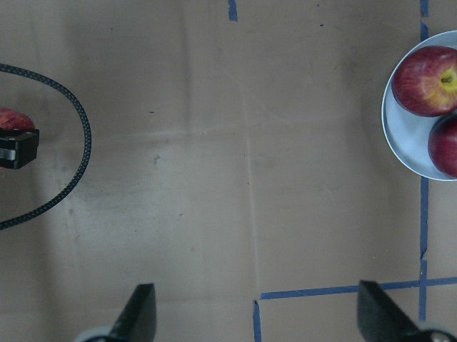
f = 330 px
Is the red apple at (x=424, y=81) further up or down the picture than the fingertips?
In the picture, the red apple at (x=424, y=81) appears further up.
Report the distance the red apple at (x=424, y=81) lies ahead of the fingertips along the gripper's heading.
213 mm.
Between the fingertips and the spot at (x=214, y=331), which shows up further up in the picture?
The fingertips are further up in the picture.
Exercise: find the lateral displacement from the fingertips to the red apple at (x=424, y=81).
Best guess: 197 mm right.
